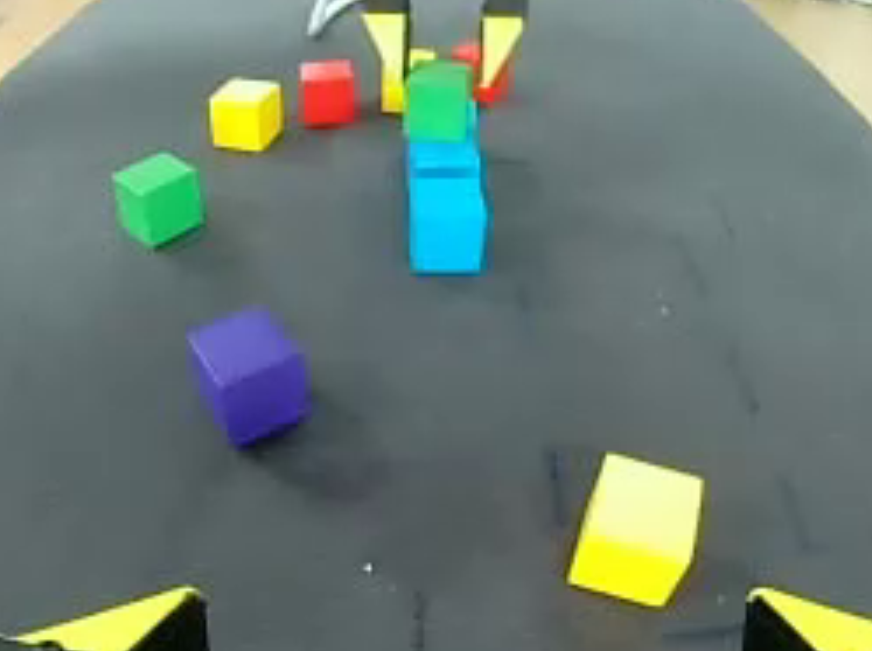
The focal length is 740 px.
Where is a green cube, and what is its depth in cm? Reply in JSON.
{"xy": [155, 194], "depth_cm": 29.7}
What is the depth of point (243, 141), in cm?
37.8
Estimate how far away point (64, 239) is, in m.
0.313
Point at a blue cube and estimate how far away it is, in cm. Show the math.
Location: (446, 201)
Opposite edges: (450, 176), (450, 271)
Span in pixels = 271 - 176 = 95 px
Real span: about 4.1 cm
Depth = focal length * real span / span in pixels = 740 * 4.1 / 95 = 31.9 cm
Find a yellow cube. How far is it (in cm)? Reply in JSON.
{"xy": [639, 526], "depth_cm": 19.4}
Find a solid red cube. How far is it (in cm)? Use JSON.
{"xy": [327, 85], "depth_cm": 39.6}
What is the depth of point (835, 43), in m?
3.179
